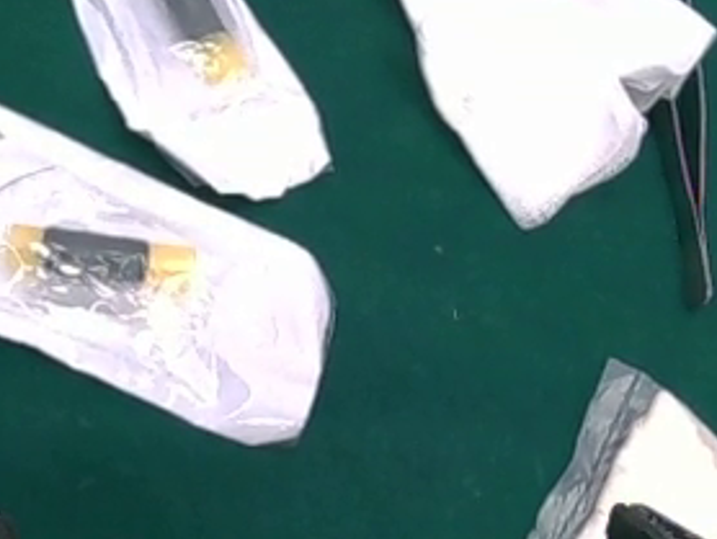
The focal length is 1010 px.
Measure the straight-line distance from pixel (602, 153) to pixel (648, 279).
[a] 8.5cm [b] 4.2cm
=> b
Along the viewing direction, how far away is pixel (416, 243)?
[a] 81.3cm [b] 16.3cm [c] 27.9cm [d] 47.6cm
=> c
How far off is pixel (481, 158) from whoever took this picture?
[a] 59.7cm [b] 42.1cm [c] 29.6cm [d] 20.9cm
=> c
How far do you reckon pixel (83, 55) is from pixel (24, 377)?
[a] 4.2cm [b] 8.7cm
=> b
How far away does pixel (648, 279) sit from the point where this was shot?
[a] 14.7cm [b] 31.1cm
=> b
Pixel (39, 522) — depth?
[a] 13.0cm [b] 20.8cm
=> b
how far apart pixel (39, 522) and pixel (481, 158)
[a] 16.0cm [b] 67.0cm [c] 32.7cm
=> a
